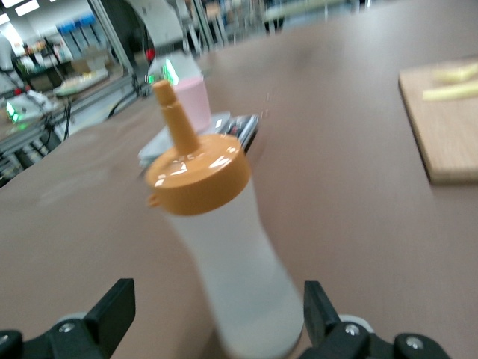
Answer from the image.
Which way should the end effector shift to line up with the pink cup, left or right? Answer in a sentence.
The pink cup is positioned to the gripper's left.
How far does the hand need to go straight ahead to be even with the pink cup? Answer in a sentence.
In the gripper's forward direction, the gap from the tips to the pink cup measures 33.3 centimetres.
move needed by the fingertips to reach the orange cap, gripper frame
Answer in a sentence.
The arm brings its fingertips to the orange cap by translating the gripper 0.7 centimetres left, 6.6 centimetres up and 2.6 centimetres back.
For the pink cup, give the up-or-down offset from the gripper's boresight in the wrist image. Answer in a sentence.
The TCP, moving up or down in the tool frame to center on the pink cup, needs to go 17.1 centimetres up.
